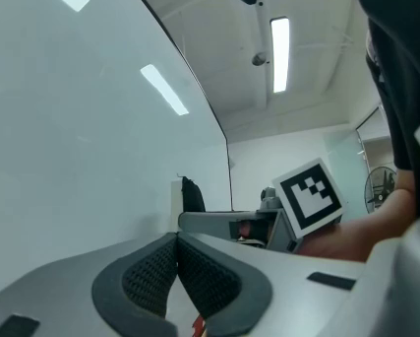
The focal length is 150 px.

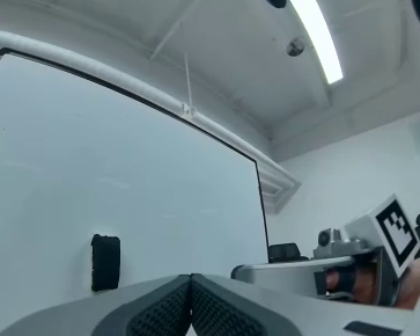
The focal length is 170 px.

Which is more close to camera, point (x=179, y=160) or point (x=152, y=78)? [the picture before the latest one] Point (x=152, y=78) is nearer the lens.
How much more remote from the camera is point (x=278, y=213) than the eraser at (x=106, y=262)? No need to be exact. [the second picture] Point (x=278, y=213) sits 296 centimeters further back.
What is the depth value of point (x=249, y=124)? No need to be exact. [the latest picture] 351 centimeters.
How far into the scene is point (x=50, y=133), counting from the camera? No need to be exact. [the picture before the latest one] Around 7 centimeters.
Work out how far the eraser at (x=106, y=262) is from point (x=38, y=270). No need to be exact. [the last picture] Best guess: 13 centimeters.
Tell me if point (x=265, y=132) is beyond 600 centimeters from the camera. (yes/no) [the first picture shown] No
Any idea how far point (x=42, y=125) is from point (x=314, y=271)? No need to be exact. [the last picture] That's roughly 51 centimeters.
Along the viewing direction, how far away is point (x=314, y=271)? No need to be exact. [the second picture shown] Somewhere near 11 centimeters.
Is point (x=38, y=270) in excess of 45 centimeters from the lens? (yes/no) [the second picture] No
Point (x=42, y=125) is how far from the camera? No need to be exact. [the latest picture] Its depth is about 29 centimeters.
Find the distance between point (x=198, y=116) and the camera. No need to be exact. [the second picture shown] Looks like 118 centimeters.
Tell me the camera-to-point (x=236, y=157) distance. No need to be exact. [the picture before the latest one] It's about 374 centimeters away.
